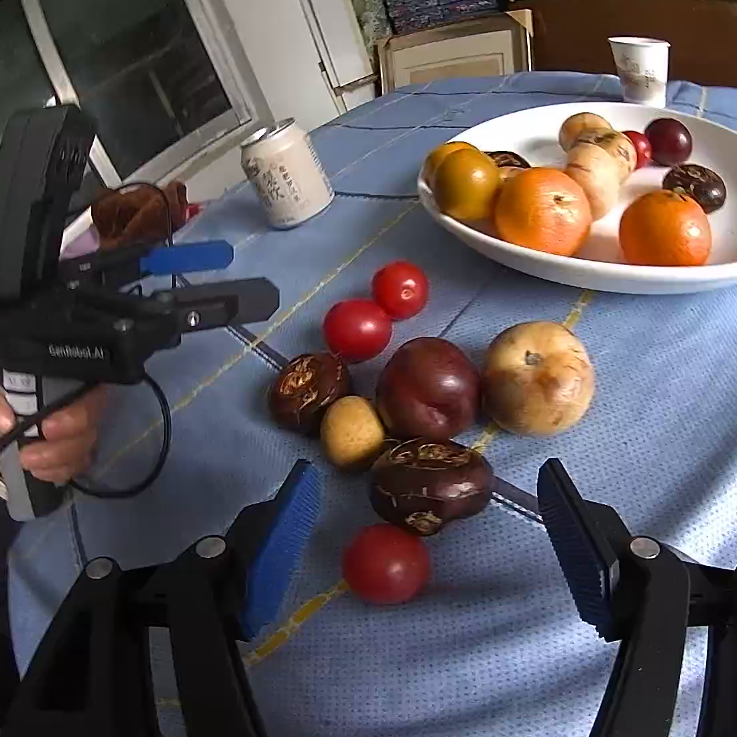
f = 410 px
Starting at the orange at column 541, row 210 and applying the offset to the wrinkled dark-brown fruit at column 426, row 483 twice, on which side of the wrinkled dark-brown fruit at column 426, row 483 do you land, right or left?
left
Taking error as where the robot ended minus where it should be, in image x increasing rightward: if it should be at the dark fruit at column 429, row 385 but ended at the orange at column 541, row 210, is the error positive or negative?
positive
Scanning the photo bottom row first and moving up, which gets encountered later, the wrinkled dark-brown fruit at column 426, row 483 or the orange at column 541, row 210?
the orange
